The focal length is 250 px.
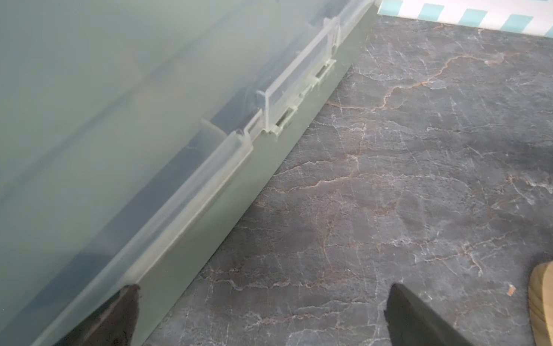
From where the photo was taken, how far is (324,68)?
14.9 centimetres

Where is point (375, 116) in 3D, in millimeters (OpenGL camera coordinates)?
(106, 58, -278)

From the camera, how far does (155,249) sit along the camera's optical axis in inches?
3.52

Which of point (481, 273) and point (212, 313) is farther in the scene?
point (481, 273)

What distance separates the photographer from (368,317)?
191mm

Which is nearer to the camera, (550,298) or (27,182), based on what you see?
(27,182)

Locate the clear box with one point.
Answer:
(93, 98)

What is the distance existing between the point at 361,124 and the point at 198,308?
223 mm

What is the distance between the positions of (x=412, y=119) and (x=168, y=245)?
0.28m

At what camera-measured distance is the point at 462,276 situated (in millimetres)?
208

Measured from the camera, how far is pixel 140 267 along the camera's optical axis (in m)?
0.09

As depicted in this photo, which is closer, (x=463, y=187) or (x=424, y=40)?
(x=463, y=187)

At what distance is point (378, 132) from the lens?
26.8 centimetres

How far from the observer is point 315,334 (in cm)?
18.5

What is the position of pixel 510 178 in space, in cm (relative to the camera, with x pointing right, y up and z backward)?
(21.9, -0.4, -25.1)

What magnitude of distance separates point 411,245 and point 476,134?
0.15 metres

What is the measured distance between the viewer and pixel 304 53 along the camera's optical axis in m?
0.12

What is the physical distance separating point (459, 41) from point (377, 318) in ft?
1.14
